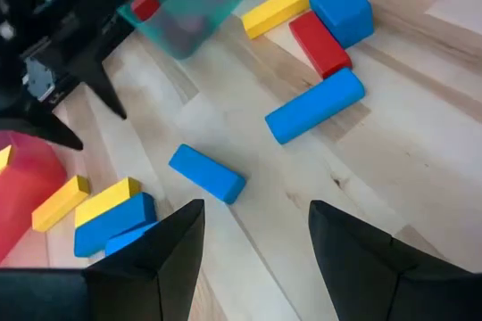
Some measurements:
Q1. From the camera's view, the space between the blue block at <340, 90> and the yellow block at <72, 193> lies on which side of the blue block at <340, 90>, left or right?
A1. left

Q2. Looking at this photo, which side of the red block at <326, 53> holds the yellow block at <72, 193>, left or right?
A2. left

Q3. Which would a tape measure from the camera show a bigger reading for, the yellow block at <72, 193> or the blue block at <340, 90>?
A3. the yellow block

